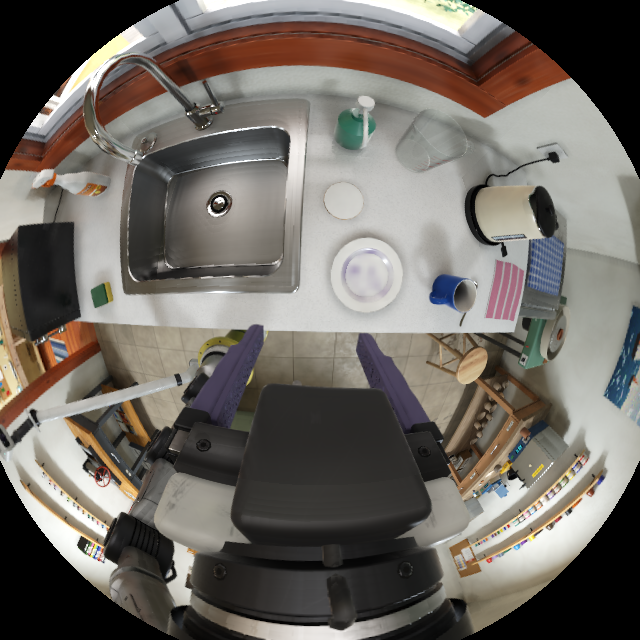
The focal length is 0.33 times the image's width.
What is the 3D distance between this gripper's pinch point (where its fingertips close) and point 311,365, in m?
1.43

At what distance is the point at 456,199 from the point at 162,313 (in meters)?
0.84

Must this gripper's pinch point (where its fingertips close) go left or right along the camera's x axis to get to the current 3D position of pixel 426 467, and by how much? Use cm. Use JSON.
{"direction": "right", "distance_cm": 3.9}

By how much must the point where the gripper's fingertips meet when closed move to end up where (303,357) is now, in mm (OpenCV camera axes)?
(-115, 262, 1368)

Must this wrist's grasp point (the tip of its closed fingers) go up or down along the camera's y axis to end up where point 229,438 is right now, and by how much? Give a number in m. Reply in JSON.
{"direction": "down", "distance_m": 0.021}

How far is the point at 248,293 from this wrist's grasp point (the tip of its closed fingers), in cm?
34.1

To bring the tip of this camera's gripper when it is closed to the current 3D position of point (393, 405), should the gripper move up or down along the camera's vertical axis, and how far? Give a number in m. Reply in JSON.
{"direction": "down", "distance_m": 0.026}

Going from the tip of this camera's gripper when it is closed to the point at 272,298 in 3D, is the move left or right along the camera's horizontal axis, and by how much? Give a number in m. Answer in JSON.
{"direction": "left", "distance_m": 0.101}

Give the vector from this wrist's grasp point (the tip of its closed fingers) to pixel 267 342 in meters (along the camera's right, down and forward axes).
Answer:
(-0.372, 0.148, 1.314)

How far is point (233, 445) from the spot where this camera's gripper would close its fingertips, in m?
0.12

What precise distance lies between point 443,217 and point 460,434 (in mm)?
2379

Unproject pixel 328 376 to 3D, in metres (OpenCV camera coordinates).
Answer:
(0.066, 0.441, 1.602)

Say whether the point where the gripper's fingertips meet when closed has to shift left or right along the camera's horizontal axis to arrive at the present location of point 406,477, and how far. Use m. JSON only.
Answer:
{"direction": "right", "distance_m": 0.022}

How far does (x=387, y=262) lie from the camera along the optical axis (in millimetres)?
448

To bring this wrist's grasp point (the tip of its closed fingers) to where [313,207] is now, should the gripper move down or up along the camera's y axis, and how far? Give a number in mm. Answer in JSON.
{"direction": "up", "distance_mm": 258}

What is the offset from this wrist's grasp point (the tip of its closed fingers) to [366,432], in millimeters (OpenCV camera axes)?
(16, 7, -132)

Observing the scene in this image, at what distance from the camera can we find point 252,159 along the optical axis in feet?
1.61

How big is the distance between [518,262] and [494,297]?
178 millimetres

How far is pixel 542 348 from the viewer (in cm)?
84.6

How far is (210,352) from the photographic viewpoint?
0.51 meters
